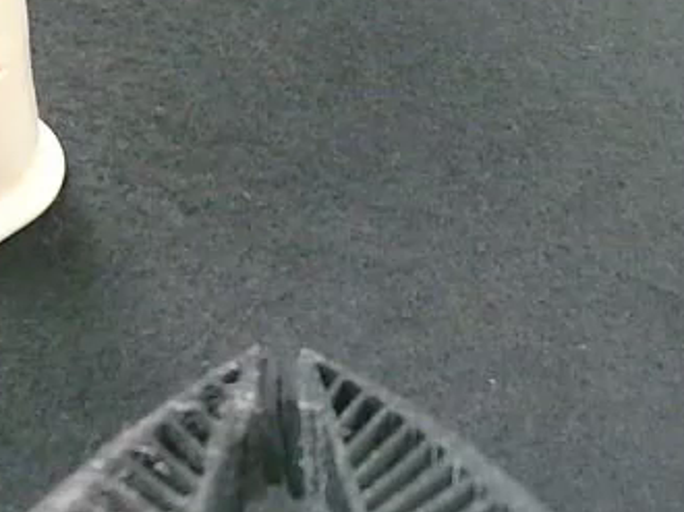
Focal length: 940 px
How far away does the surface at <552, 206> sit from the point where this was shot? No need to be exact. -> 0.24 m
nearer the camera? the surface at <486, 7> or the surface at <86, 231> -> the surface at <86, 231>
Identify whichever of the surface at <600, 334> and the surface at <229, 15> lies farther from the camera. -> the surface at <229, 15>
